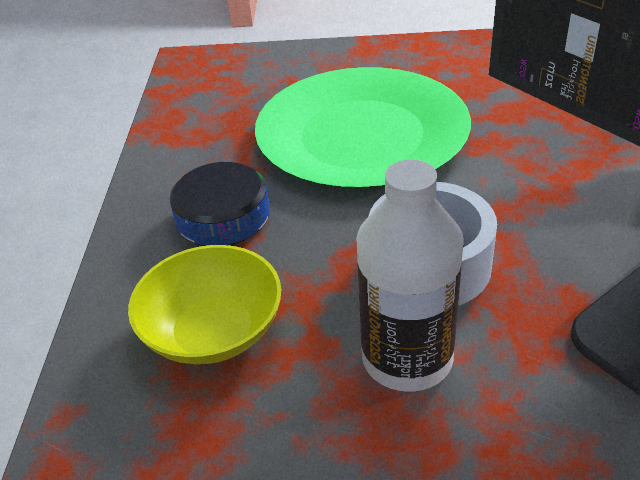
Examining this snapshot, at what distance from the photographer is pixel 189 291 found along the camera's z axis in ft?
1.908

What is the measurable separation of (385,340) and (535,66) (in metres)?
0.233

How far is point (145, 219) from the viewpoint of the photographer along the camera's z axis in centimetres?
66.8

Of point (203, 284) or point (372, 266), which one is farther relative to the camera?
point (203, 284)

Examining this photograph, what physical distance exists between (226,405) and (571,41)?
34.6 centimetres

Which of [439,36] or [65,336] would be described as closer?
[65,336]

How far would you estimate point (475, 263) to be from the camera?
54.2cm

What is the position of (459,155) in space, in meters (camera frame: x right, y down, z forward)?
(0.135, -0.082, 0.709)

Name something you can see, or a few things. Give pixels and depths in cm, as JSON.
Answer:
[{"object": "can", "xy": [220, 204], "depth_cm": 62.1}, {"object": "bottle", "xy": [409, 281], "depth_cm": 43.5}]

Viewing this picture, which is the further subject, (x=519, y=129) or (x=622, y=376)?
(x=519, y=129)

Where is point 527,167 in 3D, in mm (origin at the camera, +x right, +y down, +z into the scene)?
(195, -68, 687)

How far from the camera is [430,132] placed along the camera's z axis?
0.729 metres

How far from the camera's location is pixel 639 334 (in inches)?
20.42

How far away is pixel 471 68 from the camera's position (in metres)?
0.831

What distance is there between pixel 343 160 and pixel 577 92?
0.823 ft

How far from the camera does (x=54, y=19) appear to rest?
2762 millimetres

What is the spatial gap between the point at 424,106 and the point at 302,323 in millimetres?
311

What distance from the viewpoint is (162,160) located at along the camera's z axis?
736 mm
